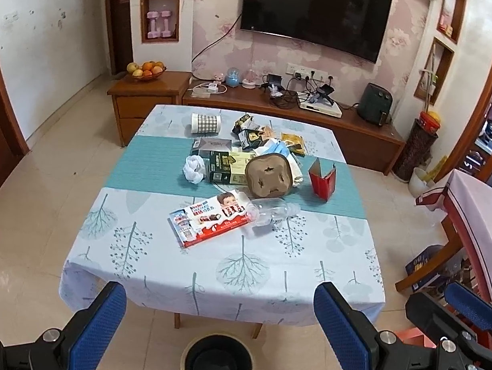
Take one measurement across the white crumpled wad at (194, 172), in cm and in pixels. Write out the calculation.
True size ≈ 6.9 cm
Edge pixels: (194, 154), (194, 184)
Size in pixels = 184 - 154 = 30 px
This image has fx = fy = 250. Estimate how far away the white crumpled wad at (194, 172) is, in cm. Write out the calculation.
Distance = focal length × true size / size in pixels = 250 × 6.9 / 30 = 57.5 cm
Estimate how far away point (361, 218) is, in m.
0.544
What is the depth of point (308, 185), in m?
0.600
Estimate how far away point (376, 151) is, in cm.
162.0
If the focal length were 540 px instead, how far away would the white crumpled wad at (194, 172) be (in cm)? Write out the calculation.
Distance = focal length × true size / size in pixels = 540 × 6.9 / 30 = 124.2 cm
